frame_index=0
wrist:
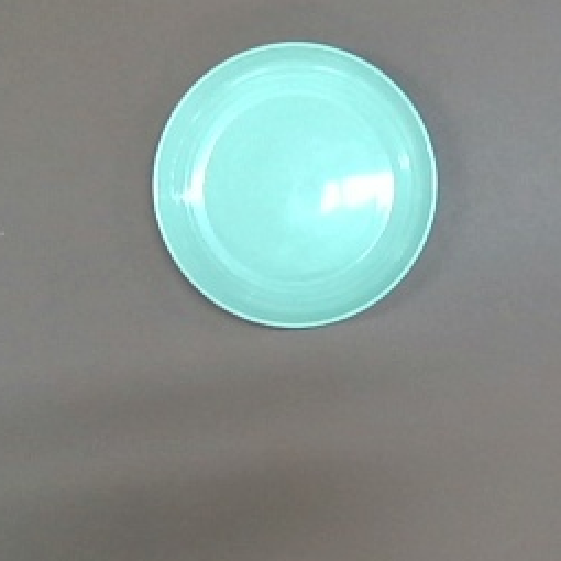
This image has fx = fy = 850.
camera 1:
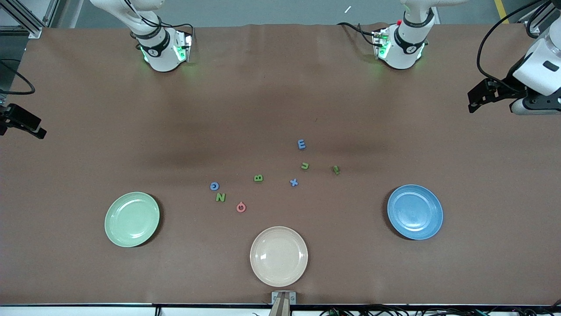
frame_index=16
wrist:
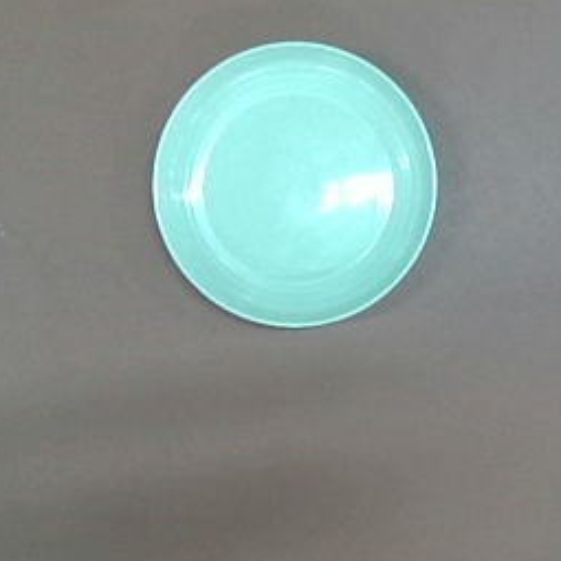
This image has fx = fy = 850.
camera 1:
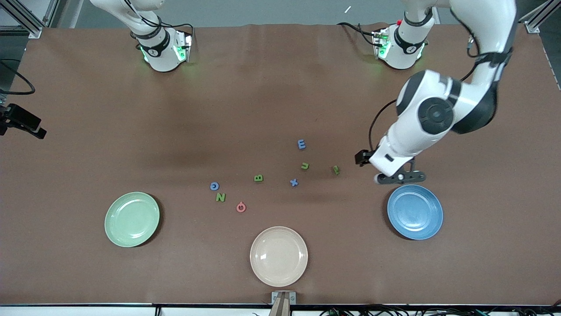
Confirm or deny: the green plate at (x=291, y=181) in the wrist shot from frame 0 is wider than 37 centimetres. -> No
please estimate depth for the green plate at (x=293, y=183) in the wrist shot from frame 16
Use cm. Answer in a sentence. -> Relative to the camera, the green plate at (x=293, y=183) in the wrist shot from frame 16 sits at a depth of 61.1 centimetres.
